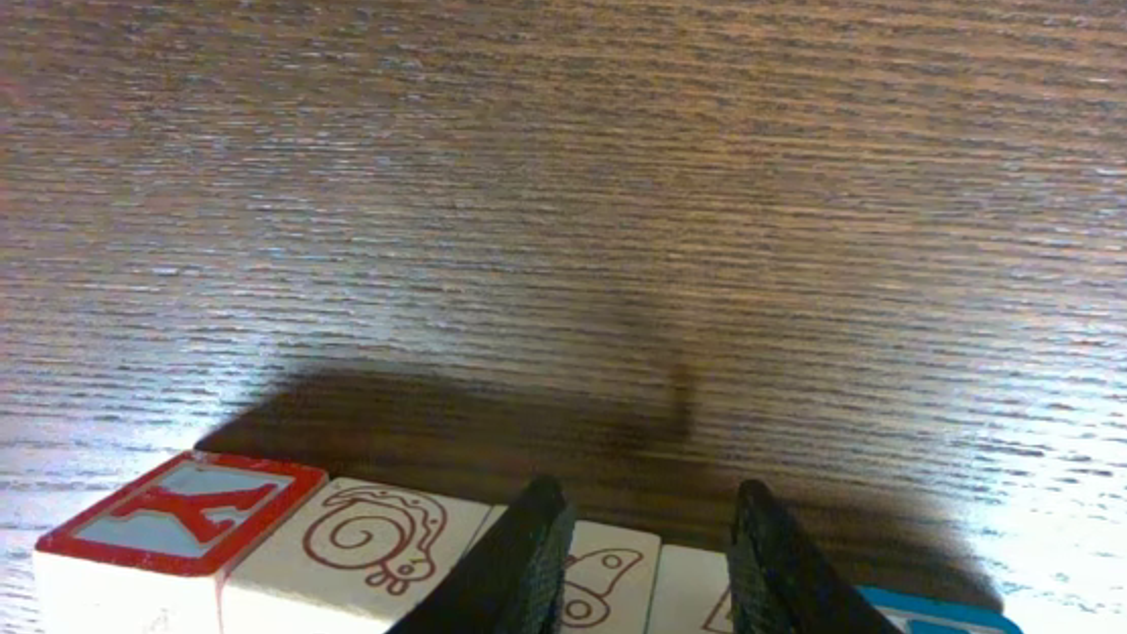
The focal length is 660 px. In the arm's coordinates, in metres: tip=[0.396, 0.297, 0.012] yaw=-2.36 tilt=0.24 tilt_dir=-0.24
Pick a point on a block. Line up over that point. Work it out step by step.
Block: pixel (133, 565)
Spot straight below the gripper: (657, 450)
Gap right in the image ≈ -0.073 m
Gap up in the image ≈ -0.008 m
Image right, in the arm's axes = (cos(yaw), sin(yaw)) = (cos(-2.36), sin(-2.36)) = (-0.710, -0.704)
Image up, in the arm's axes = (-sin(yaw), cos(yaw)) = (0.704, -0.710)
Move = gap right × image right + gap up × image up = -0.073 × (-0.710, -0.704) + (-0.008) × (0.704, -0.710) = (0.046, 0.057) m
Target = tip + move = (0.396, 0.297) + (0.046, 0.057) = (0.442, 0.354) m
Distance to move = √(0.046² + 0.057²) = 0.073 m
Lined up before moving (within 0.02 m)? 0.073 ≥ 0.02, so no
